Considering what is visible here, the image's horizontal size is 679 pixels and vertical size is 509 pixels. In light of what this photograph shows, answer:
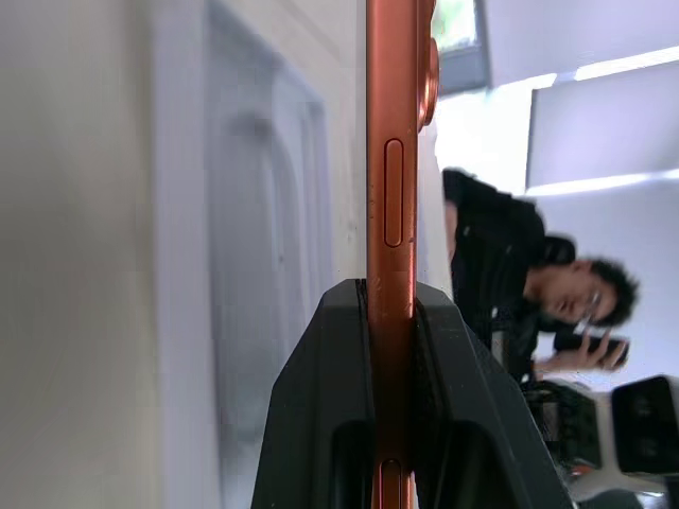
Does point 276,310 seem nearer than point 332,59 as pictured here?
Yes

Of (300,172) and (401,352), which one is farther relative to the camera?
(300,172)

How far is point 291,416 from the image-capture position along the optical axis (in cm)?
6.1

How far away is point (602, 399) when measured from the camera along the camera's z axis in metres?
0.238

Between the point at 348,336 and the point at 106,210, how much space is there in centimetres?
7.9

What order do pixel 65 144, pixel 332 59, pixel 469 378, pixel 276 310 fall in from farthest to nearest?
pixel 332 59 → pixel 276 310 → pixel 65 144 → pixel 469 378

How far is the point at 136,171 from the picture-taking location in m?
0.119

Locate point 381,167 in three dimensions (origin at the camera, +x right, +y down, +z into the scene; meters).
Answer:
(0.007, -0.016, 0.074)

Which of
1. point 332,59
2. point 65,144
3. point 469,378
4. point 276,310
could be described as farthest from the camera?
point 332,59

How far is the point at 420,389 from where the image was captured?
0.227 feet

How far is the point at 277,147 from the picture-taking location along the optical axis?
0.196 meters

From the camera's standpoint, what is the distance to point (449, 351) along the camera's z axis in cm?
6.8

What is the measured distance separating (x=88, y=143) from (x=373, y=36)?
3.09 inches

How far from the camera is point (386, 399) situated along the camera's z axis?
0.075 m

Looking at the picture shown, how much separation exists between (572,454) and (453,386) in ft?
0.733

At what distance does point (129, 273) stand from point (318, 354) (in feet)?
0.238

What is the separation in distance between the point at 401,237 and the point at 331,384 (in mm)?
28

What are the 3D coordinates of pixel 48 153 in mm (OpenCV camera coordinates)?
(-69, -24, 97)

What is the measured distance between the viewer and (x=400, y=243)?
73 mm

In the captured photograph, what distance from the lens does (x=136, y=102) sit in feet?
0.393

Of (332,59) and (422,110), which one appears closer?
(422,110)

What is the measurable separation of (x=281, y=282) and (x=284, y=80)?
0.101m

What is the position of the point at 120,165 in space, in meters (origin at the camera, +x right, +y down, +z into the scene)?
(-0.061, -0.025, 0.115)
